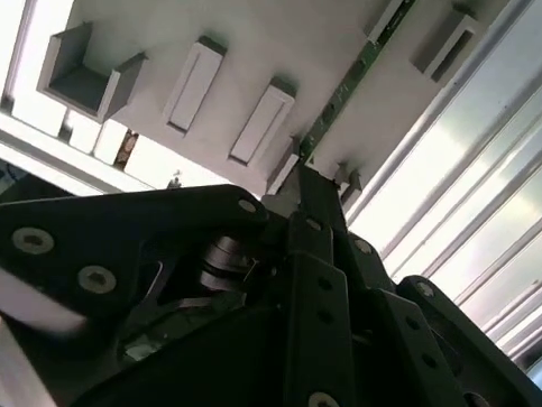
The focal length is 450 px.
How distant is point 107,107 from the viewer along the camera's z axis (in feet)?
0.799

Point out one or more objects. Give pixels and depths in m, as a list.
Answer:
- narrow green strip [356,71]: 0.254 m

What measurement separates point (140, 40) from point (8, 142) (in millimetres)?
128

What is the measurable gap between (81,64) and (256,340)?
246 millimetres

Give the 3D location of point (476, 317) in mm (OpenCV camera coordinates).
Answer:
(169, 94, 358)

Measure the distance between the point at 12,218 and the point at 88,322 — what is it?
0.082 feet

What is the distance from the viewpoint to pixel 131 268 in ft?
0.263

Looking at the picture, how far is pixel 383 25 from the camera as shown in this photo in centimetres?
22.8

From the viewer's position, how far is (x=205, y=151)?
0.963 ft

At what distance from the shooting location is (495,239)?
32.1cm

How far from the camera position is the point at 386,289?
0.113 meters

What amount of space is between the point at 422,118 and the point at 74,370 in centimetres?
25.9

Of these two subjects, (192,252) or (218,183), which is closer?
(192,252)

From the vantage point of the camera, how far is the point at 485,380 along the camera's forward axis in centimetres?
9.8

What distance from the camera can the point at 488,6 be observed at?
24.0 centimetres

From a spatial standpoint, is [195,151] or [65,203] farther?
[195,151]

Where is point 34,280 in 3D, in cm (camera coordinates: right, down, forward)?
(-3.7, 1.2, 6.9)

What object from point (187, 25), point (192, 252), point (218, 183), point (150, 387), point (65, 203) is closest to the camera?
point (150, 387)
